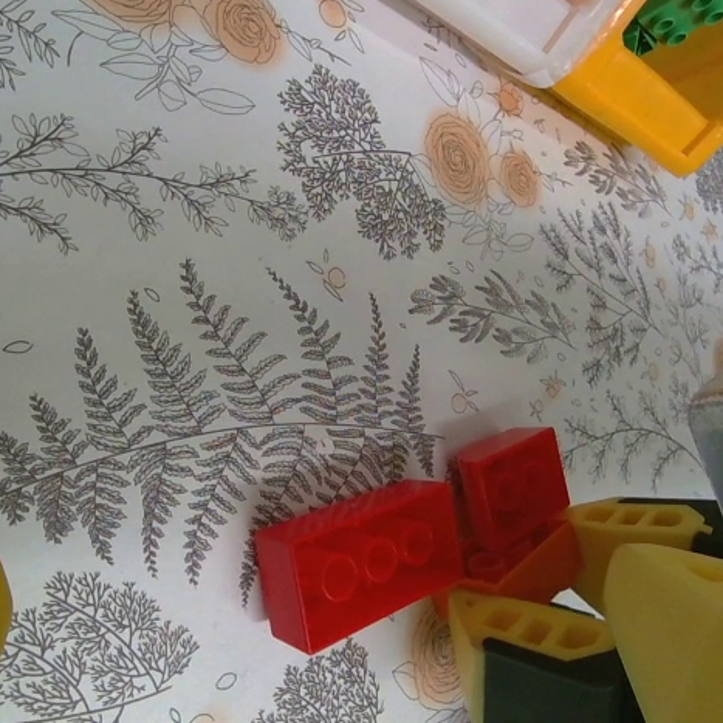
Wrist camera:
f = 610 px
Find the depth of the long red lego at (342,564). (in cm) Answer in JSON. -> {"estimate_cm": 17.2}
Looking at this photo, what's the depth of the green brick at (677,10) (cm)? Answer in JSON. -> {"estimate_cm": 27.7}
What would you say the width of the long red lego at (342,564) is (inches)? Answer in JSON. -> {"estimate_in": 1.4}
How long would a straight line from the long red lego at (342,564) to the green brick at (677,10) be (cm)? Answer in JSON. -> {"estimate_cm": 29.3}
